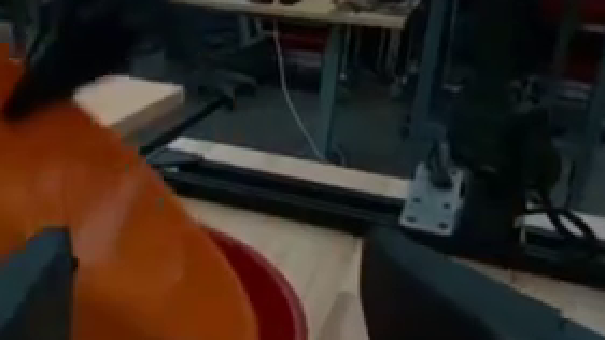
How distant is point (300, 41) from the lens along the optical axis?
397.7cm

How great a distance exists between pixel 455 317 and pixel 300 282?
57.3 centimetres

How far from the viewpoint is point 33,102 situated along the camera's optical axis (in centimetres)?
38.4

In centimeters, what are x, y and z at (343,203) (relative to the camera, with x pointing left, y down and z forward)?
(-4.1, 3.6, 79.9)

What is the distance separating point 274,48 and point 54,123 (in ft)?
11.998

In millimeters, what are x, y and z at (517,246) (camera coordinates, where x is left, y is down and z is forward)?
(-202, 73, 728)

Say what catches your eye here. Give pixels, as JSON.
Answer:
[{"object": "orange bowl", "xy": [13, 224]}]

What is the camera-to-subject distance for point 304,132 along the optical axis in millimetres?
3622

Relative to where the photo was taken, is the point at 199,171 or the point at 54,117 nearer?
the point at 54,117

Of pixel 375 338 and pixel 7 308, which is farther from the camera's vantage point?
pixel 375 338

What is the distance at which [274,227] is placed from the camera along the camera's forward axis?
0.755 m

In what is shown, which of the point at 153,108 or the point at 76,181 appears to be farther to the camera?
the point at 153,108

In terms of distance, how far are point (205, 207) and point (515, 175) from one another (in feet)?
1.043

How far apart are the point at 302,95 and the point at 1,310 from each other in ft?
13.206

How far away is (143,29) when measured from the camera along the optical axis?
36.8 centimetres

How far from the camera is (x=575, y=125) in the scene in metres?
3.468

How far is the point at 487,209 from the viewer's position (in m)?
0.720

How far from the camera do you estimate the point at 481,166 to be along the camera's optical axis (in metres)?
0.700
